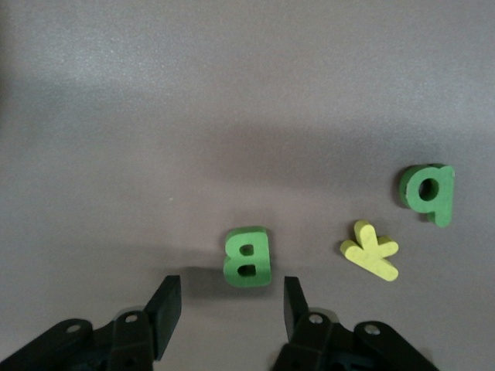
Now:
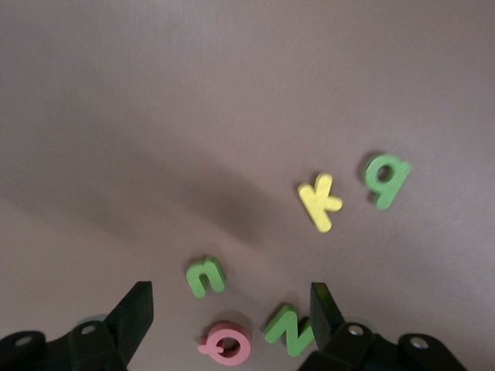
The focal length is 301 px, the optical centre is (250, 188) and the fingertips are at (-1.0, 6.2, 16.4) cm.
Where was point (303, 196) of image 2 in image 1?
[352, 257]
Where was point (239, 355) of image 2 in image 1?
out of view
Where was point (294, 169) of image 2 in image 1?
[326, 233]
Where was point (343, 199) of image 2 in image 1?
[396, 240]
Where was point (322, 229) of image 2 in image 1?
[390, 279]
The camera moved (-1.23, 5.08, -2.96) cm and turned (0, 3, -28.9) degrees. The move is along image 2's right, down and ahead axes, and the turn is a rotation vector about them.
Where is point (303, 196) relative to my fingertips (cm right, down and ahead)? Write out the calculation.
In image 1: (352, 257)
Lens distortion: small
With the camera's turn undone = (352, 257) rotated by (0, -3, 28.9) degrees = (290, 292)
Shift in y = 292 − 196 = 96 px
Pixels from centre = 292 − 188 = 104 px
Depth = (focal length × move down − pixels from centre × move ahead) ÷ shift = (301 × 5.08 − 104 × (-2.96)) ÷ 96 = (1529.08 − (-307.84)) ÷ 96 = 1836.92 ÷ 96 = 19.1 cm
Right of the camera = (x − centre x) × depth ÷ focal length = (303 − 250) × 19.1 ÷ 301 = 3.4 cm
Down from the camera = (y − centre y) × depth ÷ focal length = (196 − 188) × 19.1 ÷ 301 = 0.5 cm
From the fingertips = (right, down, depth) − fingertips = (3.4, 0.5, 19.1) − (-1.0, 6.2, 16.4) = (4.4, -5.7, 2.7) cm
Between the fingers? no
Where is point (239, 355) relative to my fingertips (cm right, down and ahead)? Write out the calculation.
In image 1: out of view, so can't triangulate
Estimated depth ≈ 22.1 cm
Right of the camera = (x − centre x) × depth ÷ focal length = (239 − 250) × 22.1 ÷ 301 = -0.8 cm
Down from the camera = (y − centre y) × depth ÷ focal length = (355 − 188) × 22.1 ÷ 301 = 12.3 cm
From the fingertips = (right, down, depth) − fingertips = (-0.8, 12.3, 22.1) − (-1.0, 6.2, 16.4) = (0.2, 6.1, 5.7) cm
Between the fingers? no
